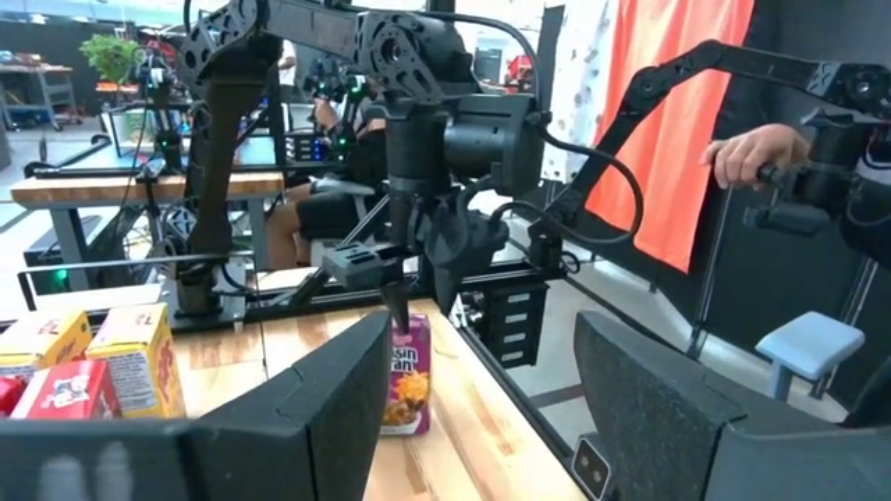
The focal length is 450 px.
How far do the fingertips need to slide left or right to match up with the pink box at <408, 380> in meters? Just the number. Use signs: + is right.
-0.052
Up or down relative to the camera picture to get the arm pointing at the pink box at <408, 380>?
down
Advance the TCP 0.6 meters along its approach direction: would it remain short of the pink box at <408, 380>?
no
